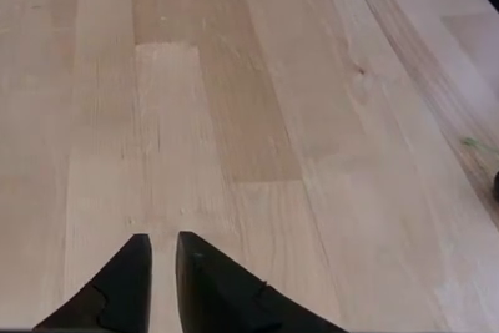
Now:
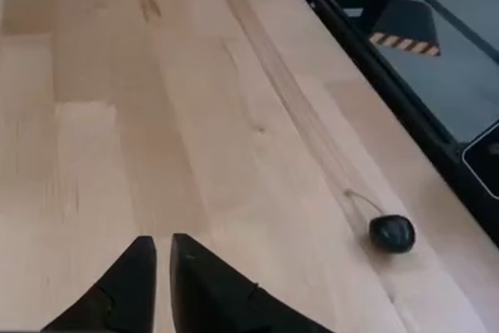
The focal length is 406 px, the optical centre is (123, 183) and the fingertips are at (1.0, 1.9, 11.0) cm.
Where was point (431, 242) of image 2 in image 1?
out of view
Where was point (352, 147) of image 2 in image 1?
[474, 90]
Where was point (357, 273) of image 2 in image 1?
[474, 227]
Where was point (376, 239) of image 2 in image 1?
out of view
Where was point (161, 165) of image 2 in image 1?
[248, 108]
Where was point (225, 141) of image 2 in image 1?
[319, 84]
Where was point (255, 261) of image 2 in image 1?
[352, 210]
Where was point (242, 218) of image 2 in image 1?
[338, 166]
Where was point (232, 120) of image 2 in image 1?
[328, 61]
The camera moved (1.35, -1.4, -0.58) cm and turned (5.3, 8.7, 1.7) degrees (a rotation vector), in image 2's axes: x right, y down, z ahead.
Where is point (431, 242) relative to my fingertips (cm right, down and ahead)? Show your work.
Match in image 1: out of view, so can't triangulate
Depth ~ 26.4 cm
Right of the camera ~ 20.3 cm
Down from the camera ~ 3.9 cm
From the fingertips = (right, down, depth) - fingertips = (20.3, 3.9, 26.4) - (1.0, 1.9, 11.0) = (19.3, 2.0, 15.4) cm
Between the fingers? no
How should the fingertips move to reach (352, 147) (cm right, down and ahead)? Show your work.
Match in image 1: (474, 90)
Lens distortion: small, but the parallax is too slight for a reliable depth
Depth ~ 31.3 cm
Right of the camera = (x - centre x) * depth / focal length = (352 - 123) * 31.3 / 406 = 17.7 cm
Down from the camera = (y - centre y) * depth / focal length = (147 - 183) * 31.3 / 406 = -2.8 cm
From the fingertips = (right, down, depth) - fingertips = (17.7, -2.8, 31.3) - (1.0, 1.9, 11.0) = (16.7, -4.7, 20.3) cm
Between the fingers? no
